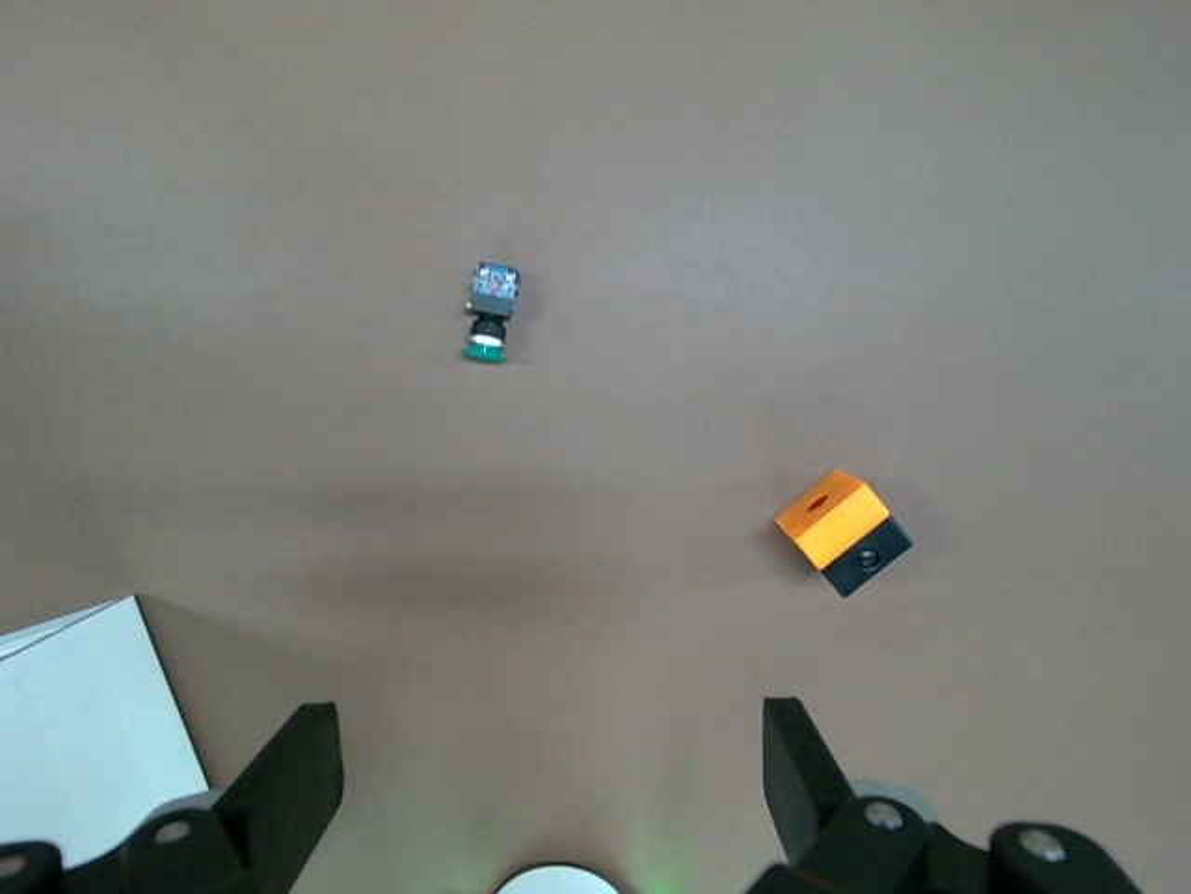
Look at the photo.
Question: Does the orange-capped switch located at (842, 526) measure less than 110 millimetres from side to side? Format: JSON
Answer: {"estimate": true}

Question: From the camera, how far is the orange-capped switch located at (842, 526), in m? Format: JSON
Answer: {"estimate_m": 0.57}

